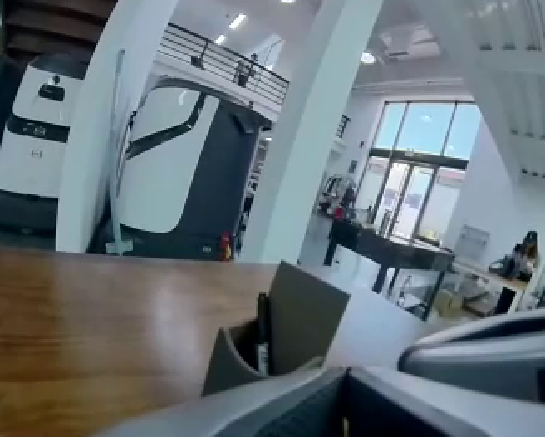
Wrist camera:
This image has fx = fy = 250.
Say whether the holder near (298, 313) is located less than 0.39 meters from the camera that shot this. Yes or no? yes
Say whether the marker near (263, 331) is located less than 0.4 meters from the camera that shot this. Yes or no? yes
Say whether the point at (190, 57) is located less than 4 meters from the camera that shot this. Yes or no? no
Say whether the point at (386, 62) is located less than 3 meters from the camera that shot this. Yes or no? no
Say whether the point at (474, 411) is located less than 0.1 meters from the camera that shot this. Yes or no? yes
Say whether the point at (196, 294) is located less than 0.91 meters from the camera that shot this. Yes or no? yes
